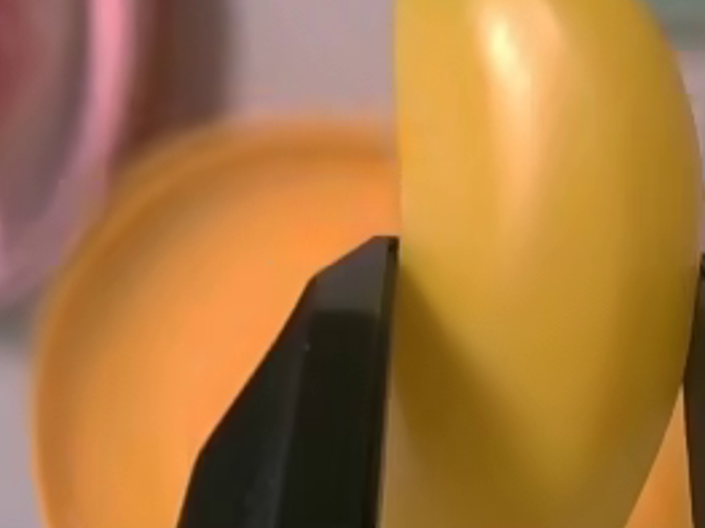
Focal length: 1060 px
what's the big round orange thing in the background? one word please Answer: plate
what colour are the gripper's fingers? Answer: black
Point (371, 28) is it farther from camera than point (601, 6)? Return a boolean. Answer: true
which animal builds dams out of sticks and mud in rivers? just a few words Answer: the beaver
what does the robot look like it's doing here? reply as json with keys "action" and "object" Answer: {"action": "holding", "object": "smooth yellow item"}
